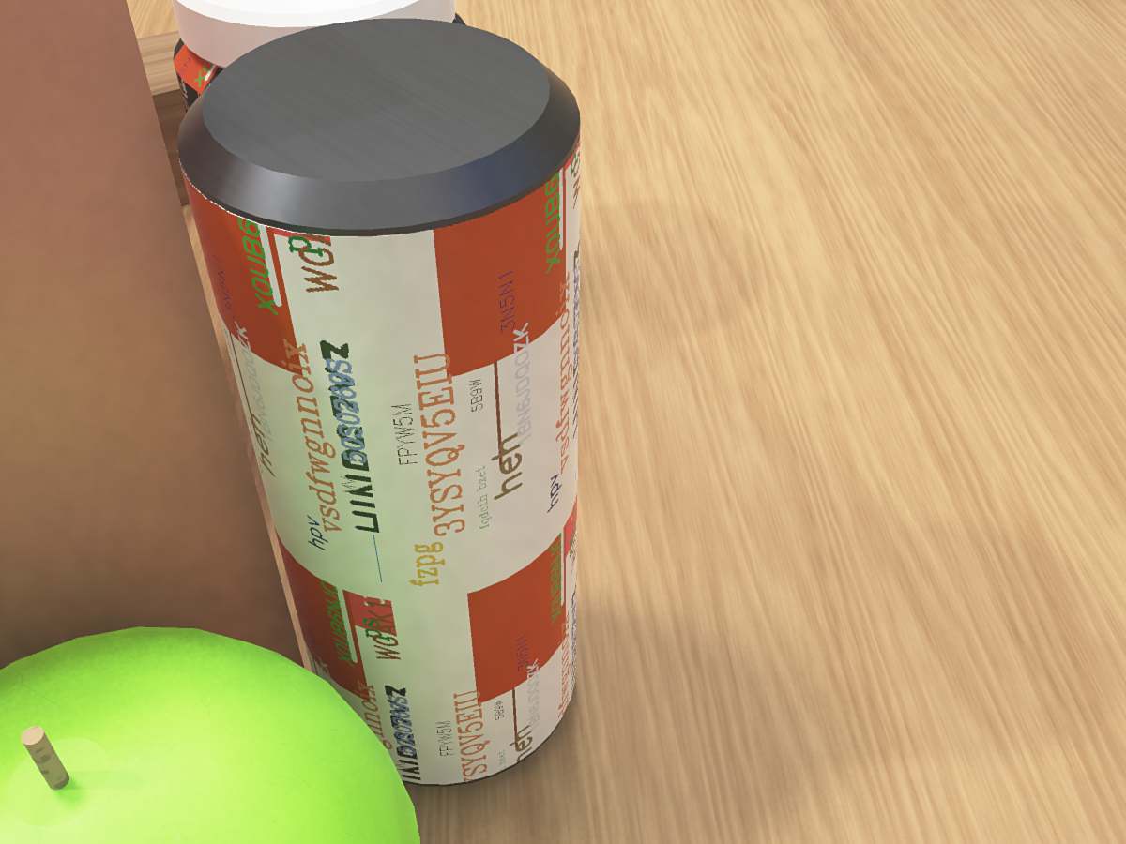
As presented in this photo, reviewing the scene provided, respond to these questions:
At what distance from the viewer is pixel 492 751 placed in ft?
0.703

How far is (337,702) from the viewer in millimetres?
171

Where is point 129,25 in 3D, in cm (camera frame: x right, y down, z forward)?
(-5.2, -4.7, 13.7)

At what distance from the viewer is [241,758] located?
5.79 inches

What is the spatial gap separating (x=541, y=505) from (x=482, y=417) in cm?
2.7

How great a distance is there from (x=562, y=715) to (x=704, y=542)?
0.199ft

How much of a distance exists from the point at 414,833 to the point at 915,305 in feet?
0.755

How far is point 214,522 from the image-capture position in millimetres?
191

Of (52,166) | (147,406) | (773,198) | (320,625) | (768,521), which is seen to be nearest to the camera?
(52,166)

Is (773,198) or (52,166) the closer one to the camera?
(52,166)

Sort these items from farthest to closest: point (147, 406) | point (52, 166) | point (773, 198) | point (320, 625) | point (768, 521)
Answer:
point (773, 198) > point (768, 521) > point (320, 625) > point (147, 406) > point (52, 166)

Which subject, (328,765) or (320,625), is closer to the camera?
(328,765)

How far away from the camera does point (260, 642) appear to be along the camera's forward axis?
0.705 ft

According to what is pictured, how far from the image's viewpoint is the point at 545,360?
0.161m

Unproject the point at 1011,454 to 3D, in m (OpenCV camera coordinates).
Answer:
(0.114, 0.008, 0.290)

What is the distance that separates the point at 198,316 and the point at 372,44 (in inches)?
1.81

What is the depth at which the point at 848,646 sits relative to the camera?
0.247 meters

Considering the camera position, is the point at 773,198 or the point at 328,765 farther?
the point at 773,198

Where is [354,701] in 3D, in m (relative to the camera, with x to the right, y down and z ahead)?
(-0.038, 0.050, 0.206)

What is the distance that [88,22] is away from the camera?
13.4cm

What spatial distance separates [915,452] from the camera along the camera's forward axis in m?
0.291

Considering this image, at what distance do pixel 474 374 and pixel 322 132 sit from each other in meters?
0.036

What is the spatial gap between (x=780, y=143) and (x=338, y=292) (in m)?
0.297
